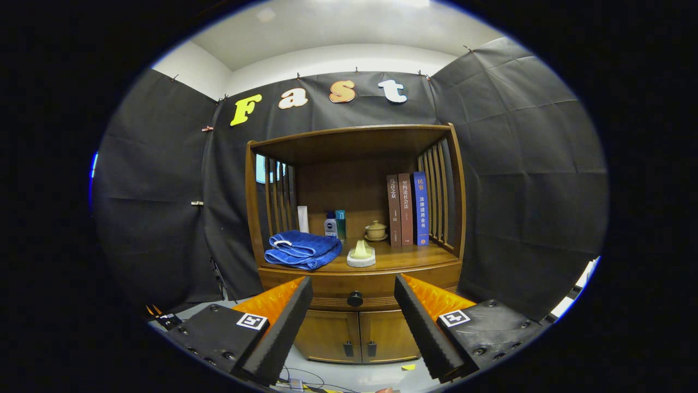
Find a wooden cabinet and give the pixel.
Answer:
(354, 245)

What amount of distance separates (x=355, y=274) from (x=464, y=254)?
0.932 meters

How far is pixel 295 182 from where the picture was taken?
2.449ft

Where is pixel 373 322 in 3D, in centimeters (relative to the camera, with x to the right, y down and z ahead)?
(5.6, 38.3, 39.4)

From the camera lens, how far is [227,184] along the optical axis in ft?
3.445

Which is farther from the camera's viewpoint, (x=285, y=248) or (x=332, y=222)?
(x=332, y=222)

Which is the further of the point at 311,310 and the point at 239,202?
the point at 239,202

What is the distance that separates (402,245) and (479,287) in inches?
31.47

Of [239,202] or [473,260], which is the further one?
[239,202]

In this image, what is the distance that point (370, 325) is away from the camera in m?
0.396

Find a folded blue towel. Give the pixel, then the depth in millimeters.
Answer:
[302, 249], 452 millimeters

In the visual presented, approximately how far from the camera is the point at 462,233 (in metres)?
0.372

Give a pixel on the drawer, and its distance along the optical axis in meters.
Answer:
(360,291), 0.390 meters

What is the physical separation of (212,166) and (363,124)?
1191 mm

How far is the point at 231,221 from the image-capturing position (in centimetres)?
106.5

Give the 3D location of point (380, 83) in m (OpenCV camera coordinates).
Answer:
(0.213, -1.082, 1.089)

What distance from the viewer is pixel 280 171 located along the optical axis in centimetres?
61.3

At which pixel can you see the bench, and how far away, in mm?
(406, 259), 443 mm

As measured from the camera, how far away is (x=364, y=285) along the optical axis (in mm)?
389

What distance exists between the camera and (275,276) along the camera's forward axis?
397 millimetres

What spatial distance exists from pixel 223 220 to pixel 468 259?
170.7cm

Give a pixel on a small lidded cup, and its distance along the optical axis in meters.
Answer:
(375,230), 0.637 meters
